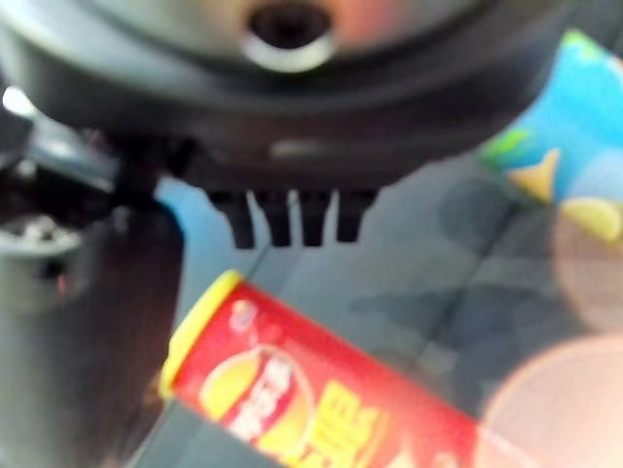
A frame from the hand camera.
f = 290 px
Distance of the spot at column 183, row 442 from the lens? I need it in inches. 13.5 inches.
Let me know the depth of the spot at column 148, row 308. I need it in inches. 2.9 inches.
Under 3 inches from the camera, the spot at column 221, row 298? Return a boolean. False
